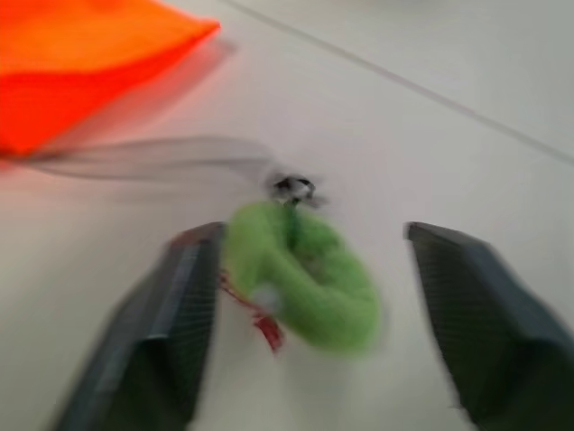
[request] Need depth of point (466, 412) from the camera. Reply in plain English.
[reply] Along the camera's viewing axis, point (466, 412) is 2.8 in out.
[request] Tell me whether point (523, 290) is closer to the camera than point (233, 171). Reply YES or NO.
[reply] YES
[request] Give the 3D distance separating point (191, 27) and point (466, 412). Reply in plain English.
[reply] The 3D distance between point (191, 27) and point (466, 412) comes to 9.3 in.
[request] what depth is point (172, 267) at
Reply in plain English.
[reply] The scene depth at point (172, 267) is 2.8 in.
